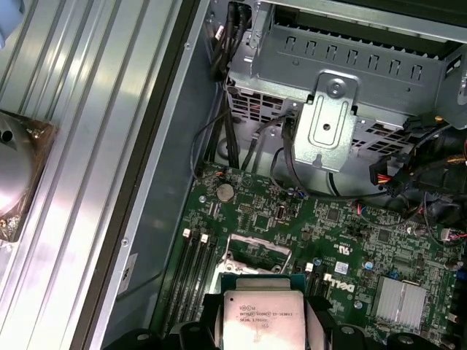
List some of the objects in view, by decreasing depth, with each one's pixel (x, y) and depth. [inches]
- black cable bundle: [211, 151], 13.9 in
- black cable bundle: [232, 145], 13.7 in
- black RAM slot: [179, 280], 12.7 in
- black RAM slot: [210, 254], 12.6 in
- green motherboard: [381, 282], 11.9 in
- silver heat sink: [396, 302], 11.8 in
- metal drive bracket: [325, 128], 9.9 in
- black cable bundle: [441, 127], 9.2 in
- black cable bundle: [238, 20], 9.2 in
- metal drive bracket: [262, 12], 8.1 in

